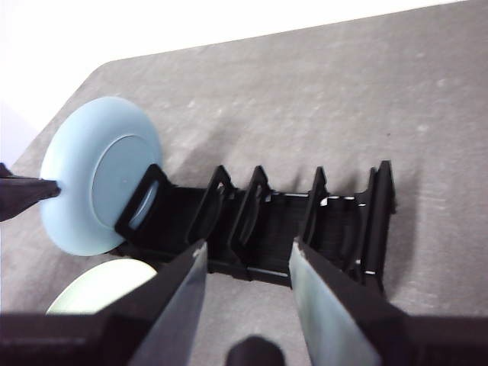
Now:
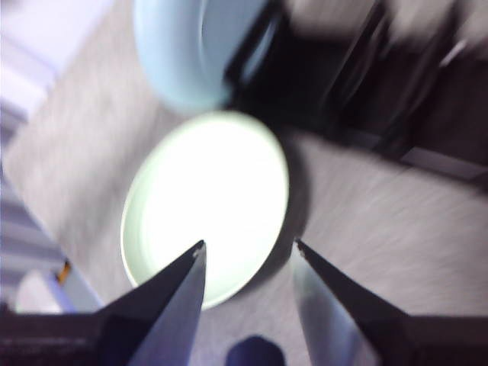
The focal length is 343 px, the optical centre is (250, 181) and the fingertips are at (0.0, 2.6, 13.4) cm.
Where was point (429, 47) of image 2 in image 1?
[247, 190]
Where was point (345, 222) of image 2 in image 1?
[215, 329]
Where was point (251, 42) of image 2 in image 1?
[135, 202]
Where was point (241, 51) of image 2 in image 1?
[128, 210]
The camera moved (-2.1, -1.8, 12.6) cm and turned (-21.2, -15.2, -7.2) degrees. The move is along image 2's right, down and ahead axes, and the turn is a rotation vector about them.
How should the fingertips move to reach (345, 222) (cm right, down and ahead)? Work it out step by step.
Same point in image 1: (215, 329)
Lens distortion: small
Corrected for the turn = (215, 329) rotated by (21.2, 15.2, 7.2) degrees = (297, 194)
Disparity in x = 297 - 345 = -48 px
Pixels from centre = 297 - 250 = 47 px
Depth = (focal length · move right - pixels from centre · move ahead) / disparity = (343 · (-2.1) - 47 · 12.6) / (-48) = (-720.3 - 592.2) / (-48) = -1312.5 / (-48) = 27.3 cm
Right of the camera = (x - centre x) · depth / focal length = (345 - 250) · 27.3 / 343 = 7.6 cm
Down from the camera = (y - centre y) · depth / focal length = (222 - 181) · 27.3 / 343 = 3.3 cm
Offset = (right, down, depth) - fingertips = (7.6, 3.3, 27.3) - (0.0, 2.6, 13.4) = (7.6, 0.7, 13.9) cm
Is that point where the fingertips would close? no
